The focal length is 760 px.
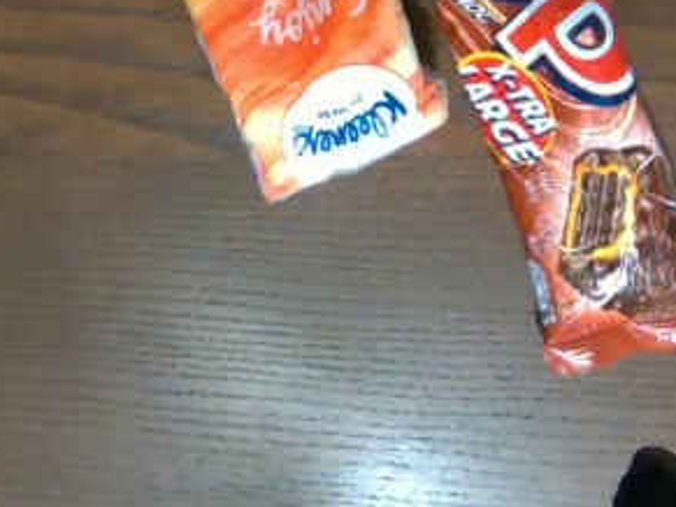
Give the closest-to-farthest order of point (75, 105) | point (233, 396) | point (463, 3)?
point (463, 3), point (75, 105), point (233, 396)

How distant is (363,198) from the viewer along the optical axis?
0.222 m

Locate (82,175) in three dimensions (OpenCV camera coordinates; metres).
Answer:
(-0.078, -0.024, 0.222)

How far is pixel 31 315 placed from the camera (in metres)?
0.232

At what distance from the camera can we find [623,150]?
19.4 centimetres

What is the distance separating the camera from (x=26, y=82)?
0.706ft

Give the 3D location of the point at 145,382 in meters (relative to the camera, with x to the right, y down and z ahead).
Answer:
(-0.062, 0.041, 0.237)

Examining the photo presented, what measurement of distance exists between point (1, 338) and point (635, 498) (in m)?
0.200

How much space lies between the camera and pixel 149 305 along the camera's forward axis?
0.757 ft

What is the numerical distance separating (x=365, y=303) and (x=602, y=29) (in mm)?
98

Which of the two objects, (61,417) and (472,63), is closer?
(472,63)

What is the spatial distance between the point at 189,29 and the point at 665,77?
5.18 inches

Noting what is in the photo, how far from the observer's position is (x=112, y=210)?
22.4 centimetres

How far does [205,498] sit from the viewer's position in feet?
0.806

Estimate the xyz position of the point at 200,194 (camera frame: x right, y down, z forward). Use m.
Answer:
(-0.041, -0.018, 0.222)

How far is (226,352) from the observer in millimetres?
234

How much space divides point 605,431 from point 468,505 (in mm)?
47

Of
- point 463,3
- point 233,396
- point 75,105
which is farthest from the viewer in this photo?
point 233,396

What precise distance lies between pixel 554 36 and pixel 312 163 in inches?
2.60

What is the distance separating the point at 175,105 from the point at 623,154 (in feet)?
0.398

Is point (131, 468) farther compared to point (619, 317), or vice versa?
point (131, 468)

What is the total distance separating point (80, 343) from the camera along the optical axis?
0.234 m
